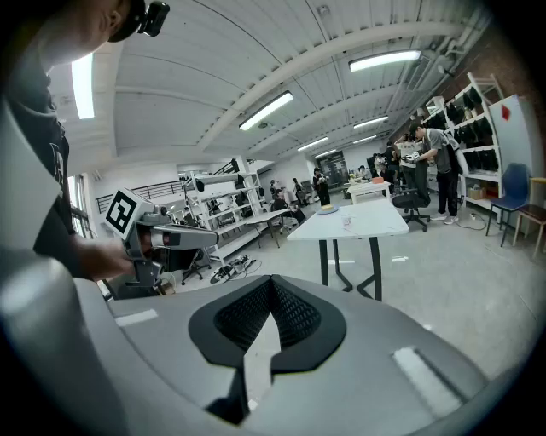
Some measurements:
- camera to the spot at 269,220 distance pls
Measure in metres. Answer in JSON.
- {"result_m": 2.43}
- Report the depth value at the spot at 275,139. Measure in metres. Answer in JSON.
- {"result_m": 3.80}
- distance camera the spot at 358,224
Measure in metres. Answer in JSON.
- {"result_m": 0.70}
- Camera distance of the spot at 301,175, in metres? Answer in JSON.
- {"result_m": 5.42}
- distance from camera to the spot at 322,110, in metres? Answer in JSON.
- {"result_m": 2.77}
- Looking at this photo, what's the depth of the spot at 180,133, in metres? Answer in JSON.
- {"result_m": 2.13}
